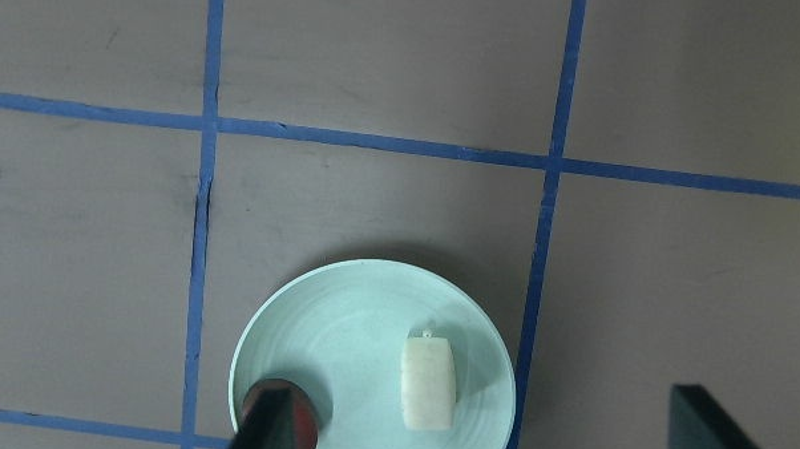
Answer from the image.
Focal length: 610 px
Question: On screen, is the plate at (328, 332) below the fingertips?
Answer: no

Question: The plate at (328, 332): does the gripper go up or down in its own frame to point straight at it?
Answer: down

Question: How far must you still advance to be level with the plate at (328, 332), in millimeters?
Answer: 278 millimeters

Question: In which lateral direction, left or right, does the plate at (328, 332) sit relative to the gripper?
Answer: left

